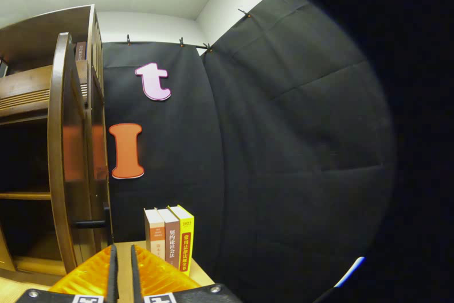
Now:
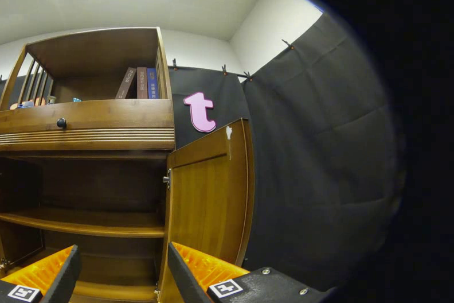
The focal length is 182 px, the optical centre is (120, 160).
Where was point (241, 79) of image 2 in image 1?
[200, 50]
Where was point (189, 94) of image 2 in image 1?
[141, 65]
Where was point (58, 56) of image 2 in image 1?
[6, 43]
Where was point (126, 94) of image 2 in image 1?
hidden
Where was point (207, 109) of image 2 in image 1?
[161, 78]
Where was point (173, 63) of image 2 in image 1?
[126, 39]
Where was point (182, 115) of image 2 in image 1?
[133, 85]
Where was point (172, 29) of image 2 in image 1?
[134, 11]
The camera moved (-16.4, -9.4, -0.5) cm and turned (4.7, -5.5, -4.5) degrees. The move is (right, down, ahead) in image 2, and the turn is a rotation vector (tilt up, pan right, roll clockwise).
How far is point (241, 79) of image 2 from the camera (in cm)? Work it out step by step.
In image 1: (200, 50)
Lens distortion: too large to triangulate
Estimated depth ≈ 110.7 cm
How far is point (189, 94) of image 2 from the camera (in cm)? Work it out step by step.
In image 1: (141, 65)
Lens distortion: too large to triangulate
Estimated depth ≈ 105.8 cm
